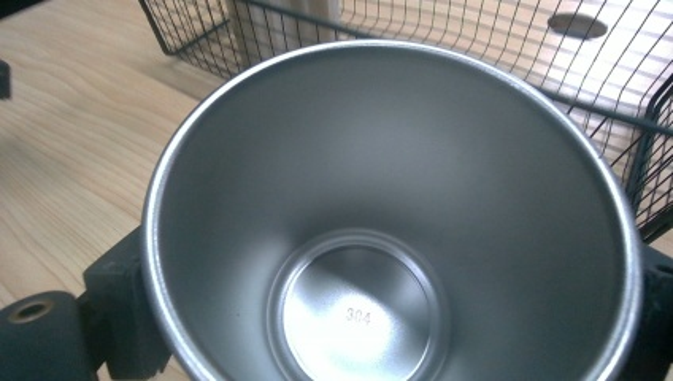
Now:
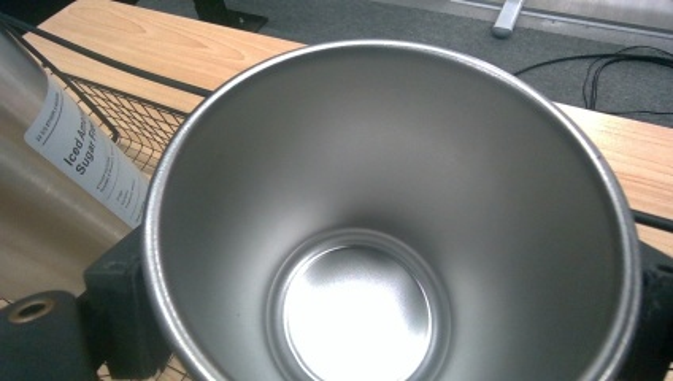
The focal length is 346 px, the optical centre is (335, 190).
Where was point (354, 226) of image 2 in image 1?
moved
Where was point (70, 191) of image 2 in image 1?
out of view
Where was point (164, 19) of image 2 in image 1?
out of view
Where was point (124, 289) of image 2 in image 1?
on the gripper
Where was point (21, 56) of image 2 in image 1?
out of view
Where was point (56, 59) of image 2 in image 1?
out of view
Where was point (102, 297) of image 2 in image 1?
on the gripper
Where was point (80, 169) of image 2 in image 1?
out of view
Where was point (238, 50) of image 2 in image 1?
out of view
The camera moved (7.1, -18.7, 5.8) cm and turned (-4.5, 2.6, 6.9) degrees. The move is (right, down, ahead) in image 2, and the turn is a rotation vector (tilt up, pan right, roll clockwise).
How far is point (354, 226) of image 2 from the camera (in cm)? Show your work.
In image 1: it moved, so can't triangulate
Depth by eye ≈ 12.5 cm
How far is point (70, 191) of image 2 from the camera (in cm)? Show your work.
In image 1: out of view, so can't triangulate
Depth by eye ≈ 14.1 cm
